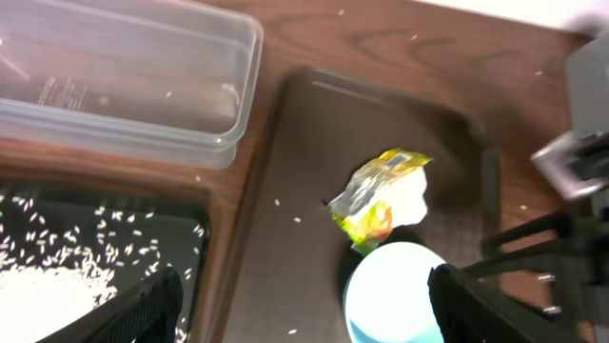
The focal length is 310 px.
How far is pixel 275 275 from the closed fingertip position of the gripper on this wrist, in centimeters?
22.9

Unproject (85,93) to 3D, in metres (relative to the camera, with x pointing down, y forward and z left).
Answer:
(-0.085, 0.330, 0.239)

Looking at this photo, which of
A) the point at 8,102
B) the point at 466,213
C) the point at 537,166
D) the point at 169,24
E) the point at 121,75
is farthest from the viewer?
the point at 537,166

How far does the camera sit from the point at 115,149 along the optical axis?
314mm

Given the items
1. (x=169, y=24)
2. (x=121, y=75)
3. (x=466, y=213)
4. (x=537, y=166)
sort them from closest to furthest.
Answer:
(x=169, y=24)
(x=121, y=75)
(x=466, y=213)
(x=537, y=166)

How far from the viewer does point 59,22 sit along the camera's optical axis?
1.021 ft

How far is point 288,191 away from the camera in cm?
34.2

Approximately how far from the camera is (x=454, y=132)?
415 millimetres

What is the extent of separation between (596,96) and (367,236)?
0.427 m

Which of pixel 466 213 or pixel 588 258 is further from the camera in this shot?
pixel 466 213

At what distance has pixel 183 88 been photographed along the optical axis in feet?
1.172

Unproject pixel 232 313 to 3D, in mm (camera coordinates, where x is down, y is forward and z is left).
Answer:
(134, 293, 71)

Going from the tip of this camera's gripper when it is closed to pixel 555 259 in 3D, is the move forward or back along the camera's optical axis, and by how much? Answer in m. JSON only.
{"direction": "forward", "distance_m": 0.107}

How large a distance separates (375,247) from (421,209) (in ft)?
0.223

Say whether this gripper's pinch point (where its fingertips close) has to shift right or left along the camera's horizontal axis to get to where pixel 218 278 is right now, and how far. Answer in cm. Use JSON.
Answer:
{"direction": "left", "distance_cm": 8.6}

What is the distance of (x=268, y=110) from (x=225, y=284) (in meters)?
0.200

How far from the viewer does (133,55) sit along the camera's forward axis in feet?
1.121

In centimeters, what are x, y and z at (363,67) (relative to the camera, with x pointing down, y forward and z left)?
(-14.4, 42.2, -7.7)

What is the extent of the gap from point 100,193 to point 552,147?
0.389m

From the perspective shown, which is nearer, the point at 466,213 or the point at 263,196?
the point at 263,196

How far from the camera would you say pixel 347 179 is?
360 millimetres

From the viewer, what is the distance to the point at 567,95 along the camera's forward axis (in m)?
0.488

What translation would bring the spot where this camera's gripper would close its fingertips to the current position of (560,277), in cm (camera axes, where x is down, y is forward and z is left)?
(3.5, 10.6, -16.8)

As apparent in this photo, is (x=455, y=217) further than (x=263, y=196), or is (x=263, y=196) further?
(x=455, y=217)

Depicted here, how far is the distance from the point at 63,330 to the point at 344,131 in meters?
0.345

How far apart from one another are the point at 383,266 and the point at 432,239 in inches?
3.15

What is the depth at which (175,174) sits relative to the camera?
12.83 inches
